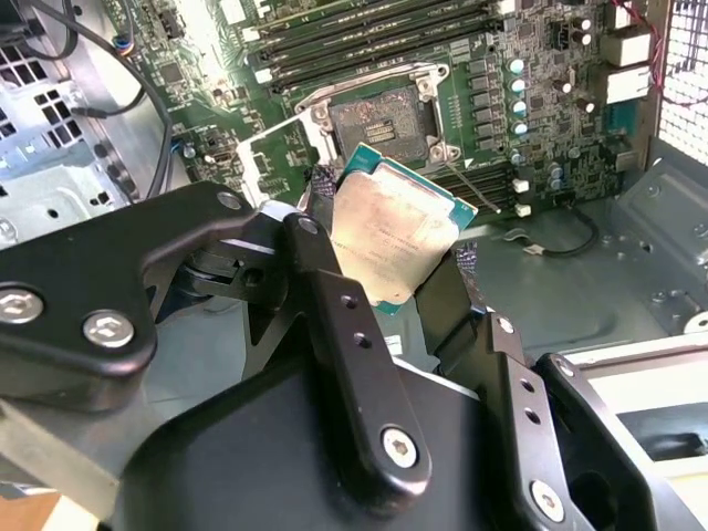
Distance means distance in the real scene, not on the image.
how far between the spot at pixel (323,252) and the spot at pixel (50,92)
29.2 centimeters.

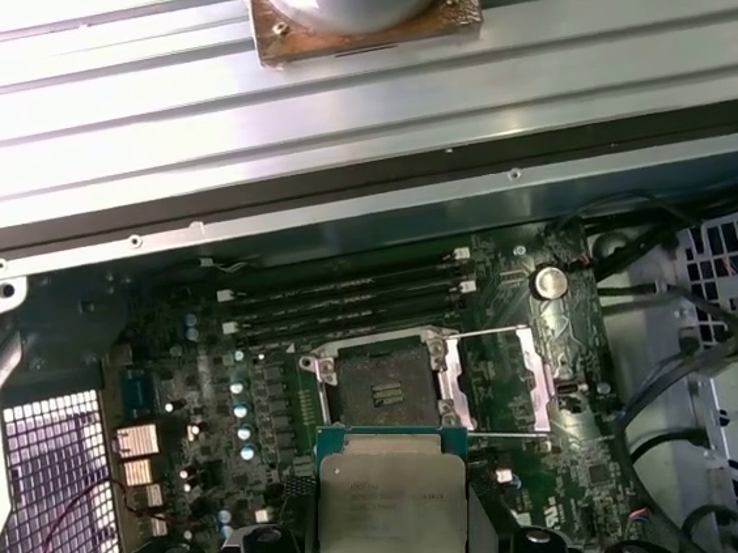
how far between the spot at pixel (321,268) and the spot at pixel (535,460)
18.1 centimeters.

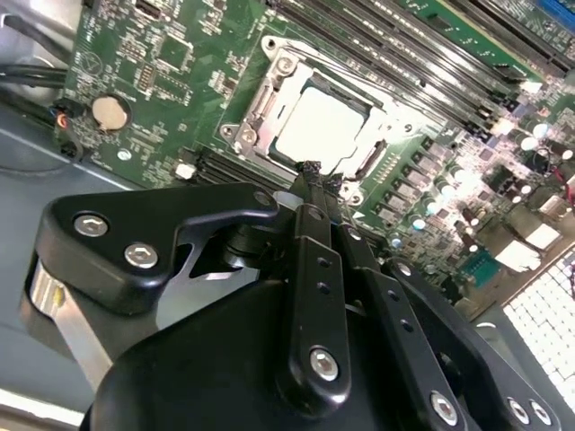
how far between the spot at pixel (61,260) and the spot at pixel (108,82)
17.3 centimeters.

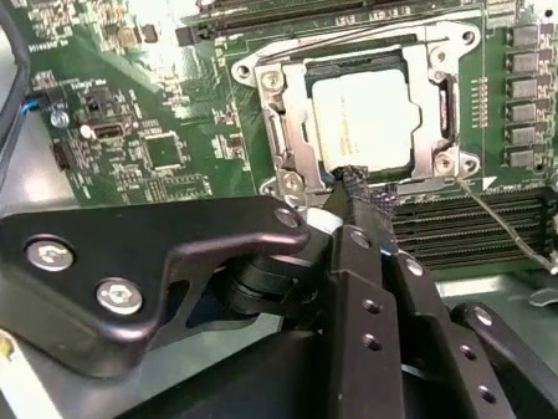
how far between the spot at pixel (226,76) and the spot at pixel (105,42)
5.2 centimeters.

